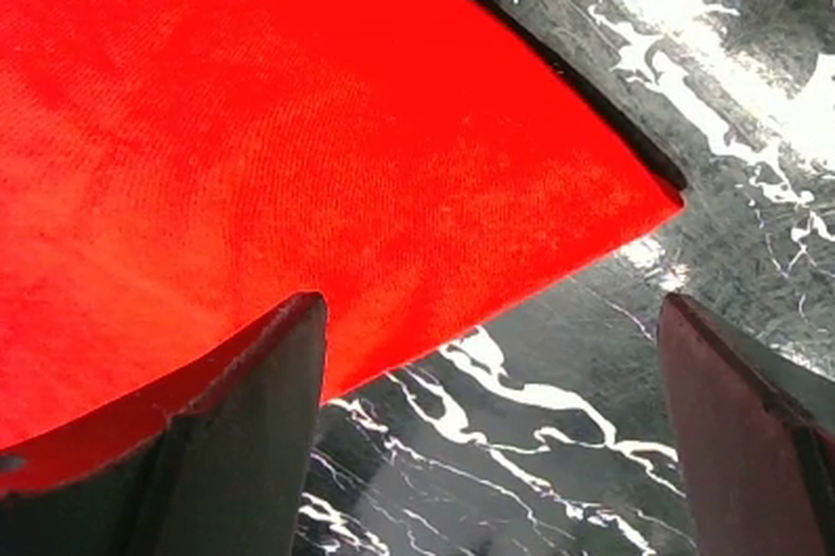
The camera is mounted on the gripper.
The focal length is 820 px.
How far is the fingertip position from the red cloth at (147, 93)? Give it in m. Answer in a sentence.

From the end effector fingertips to the red cloth at (147, 93) it is 0.135 meters.

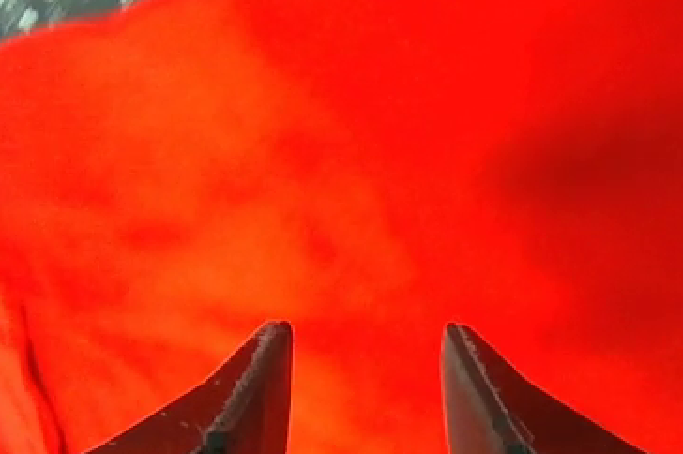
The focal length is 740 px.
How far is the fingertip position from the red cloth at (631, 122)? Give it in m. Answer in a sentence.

From the end effector fingertips to the red cloth it is 0.067 meters.

